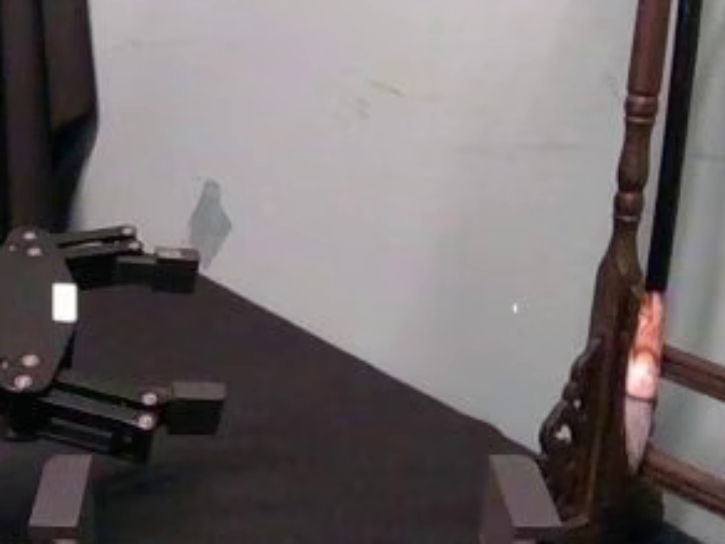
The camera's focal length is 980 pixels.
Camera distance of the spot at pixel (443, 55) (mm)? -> 576 mm
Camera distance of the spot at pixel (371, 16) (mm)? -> 619 mm
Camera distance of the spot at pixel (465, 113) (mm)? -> 569 mm
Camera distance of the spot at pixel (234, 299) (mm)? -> 767 mm
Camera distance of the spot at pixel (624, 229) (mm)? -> 411 mm
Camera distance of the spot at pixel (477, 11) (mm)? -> 549 mm
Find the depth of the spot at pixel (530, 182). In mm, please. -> 540 mm
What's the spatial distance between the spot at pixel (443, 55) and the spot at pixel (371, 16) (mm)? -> 70 mm
